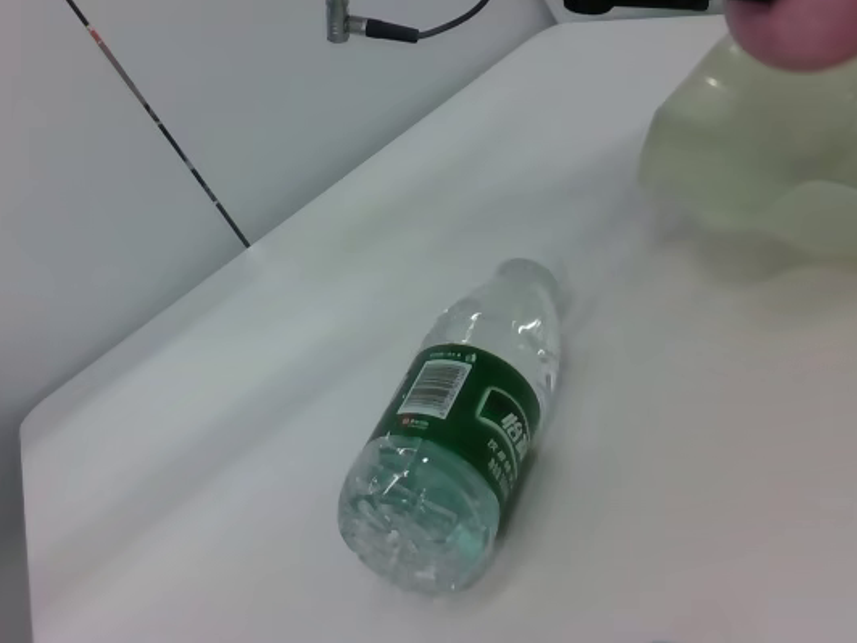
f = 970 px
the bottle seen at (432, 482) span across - 5.7 cm.
